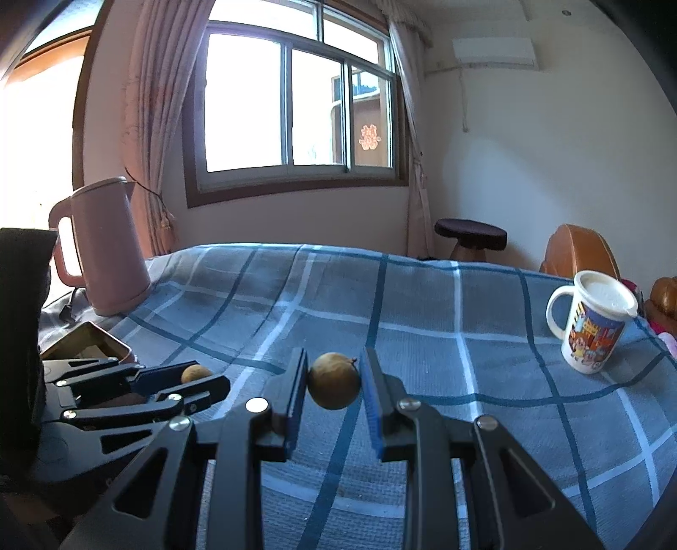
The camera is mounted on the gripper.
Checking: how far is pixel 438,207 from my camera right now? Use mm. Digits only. 2299
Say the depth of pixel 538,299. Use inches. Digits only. 10.4
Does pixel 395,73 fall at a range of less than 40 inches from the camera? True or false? False
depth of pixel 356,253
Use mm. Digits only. 366
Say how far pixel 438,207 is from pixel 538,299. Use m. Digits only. 2.329
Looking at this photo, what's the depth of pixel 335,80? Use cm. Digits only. 140.0
